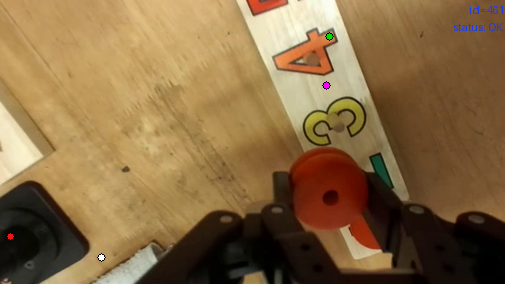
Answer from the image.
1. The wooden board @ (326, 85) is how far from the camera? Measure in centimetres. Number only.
22.5
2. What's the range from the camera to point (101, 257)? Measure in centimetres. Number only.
29.1
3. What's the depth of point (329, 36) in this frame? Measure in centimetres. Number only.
21.6
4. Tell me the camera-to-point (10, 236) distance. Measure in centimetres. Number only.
26.6
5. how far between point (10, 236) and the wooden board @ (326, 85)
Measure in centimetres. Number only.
26.1
